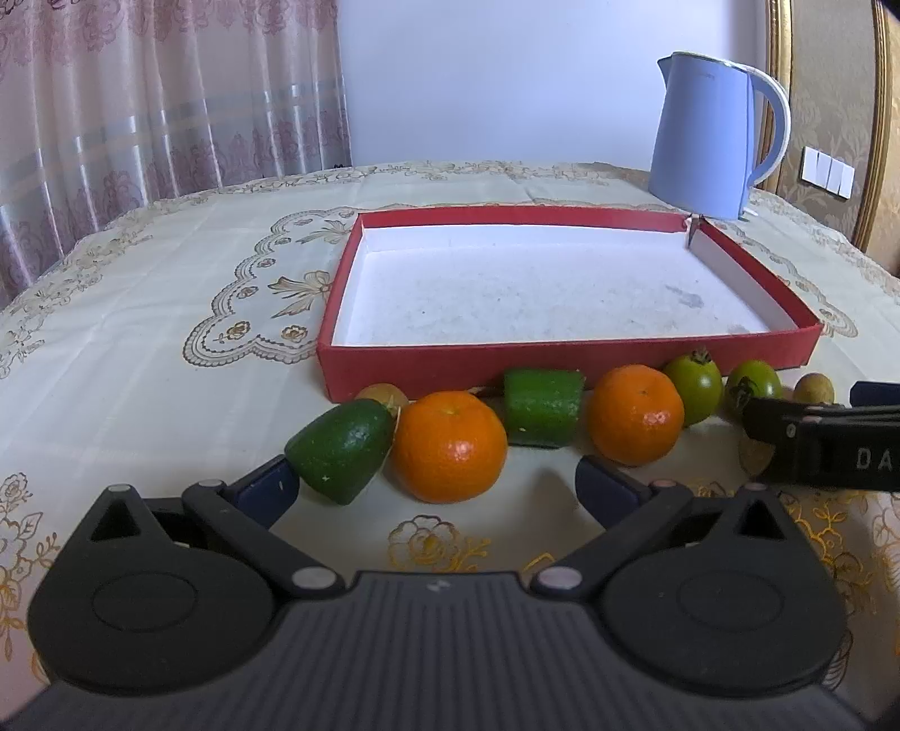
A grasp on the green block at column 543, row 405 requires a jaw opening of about 33 mm.
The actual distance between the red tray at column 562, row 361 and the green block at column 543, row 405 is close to 30 mm.
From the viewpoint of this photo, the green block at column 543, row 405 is 163 mm away.
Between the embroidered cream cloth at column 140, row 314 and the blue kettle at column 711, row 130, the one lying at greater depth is the blue kettle.
